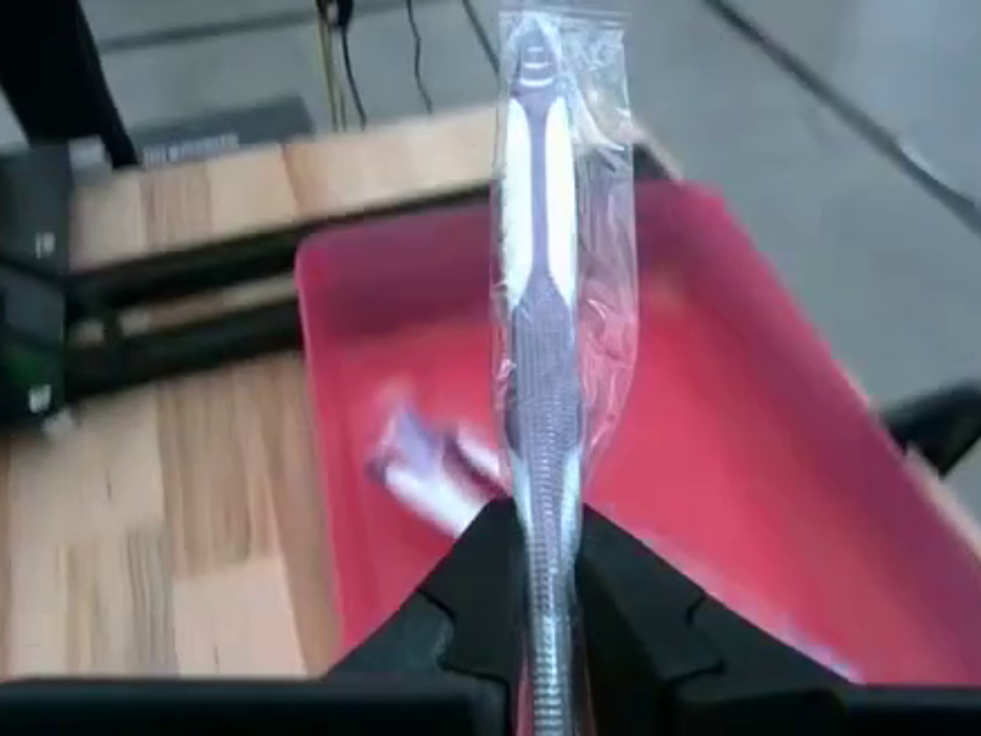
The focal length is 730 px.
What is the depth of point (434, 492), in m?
0.281
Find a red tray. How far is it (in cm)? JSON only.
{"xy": [753, 479], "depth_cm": 30.4}
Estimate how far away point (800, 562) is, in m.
0.281
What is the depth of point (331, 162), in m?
0.445
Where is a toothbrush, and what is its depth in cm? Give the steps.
Location: (539, 279)
Opposite edges: (503, 411), (582, 410)
Size in the image = √((582 - 503)² + (411 - 410)²) = 79 px
Physical size ≈ 1.2 cm
Depth = focal length · physical size / size in the image = 730 · 1.2 / 79 = 11.1 cm
